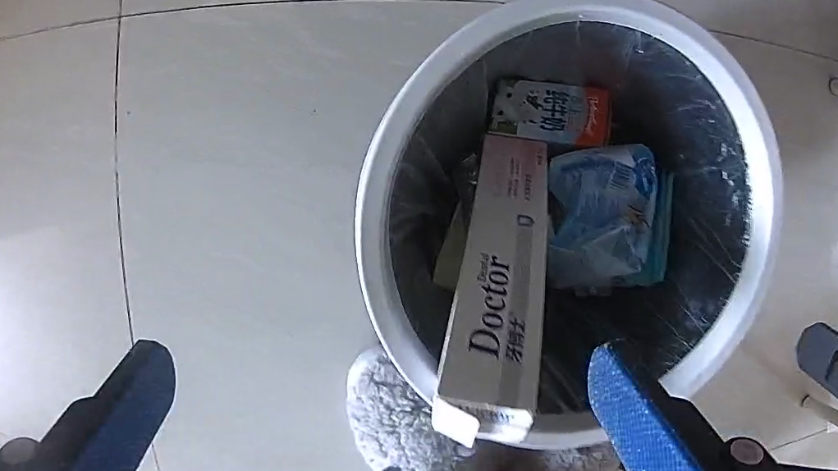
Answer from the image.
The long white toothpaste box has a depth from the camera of 0.207 m.
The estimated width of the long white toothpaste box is 0.047 m.
